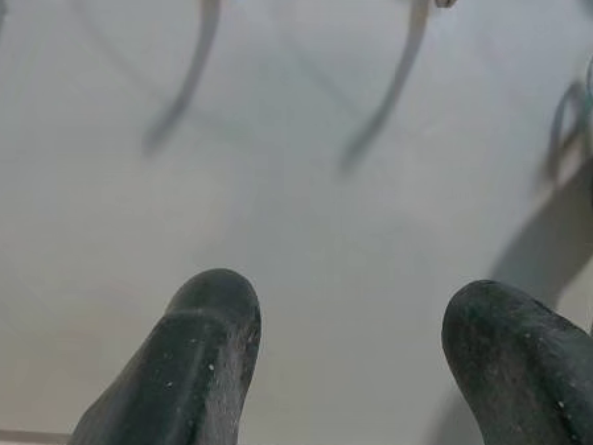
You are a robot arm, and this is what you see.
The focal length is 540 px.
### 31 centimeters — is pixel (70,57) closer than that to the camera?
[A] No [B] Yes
B

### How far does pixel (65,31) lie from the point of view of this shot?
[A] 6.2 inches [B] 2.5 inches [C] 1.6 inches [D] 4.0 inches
A

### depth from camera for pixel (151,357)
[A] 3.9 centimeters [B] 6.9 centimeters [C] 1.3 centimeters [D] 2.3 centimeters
B

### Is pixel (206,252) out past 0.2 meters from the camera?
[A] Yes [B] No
B

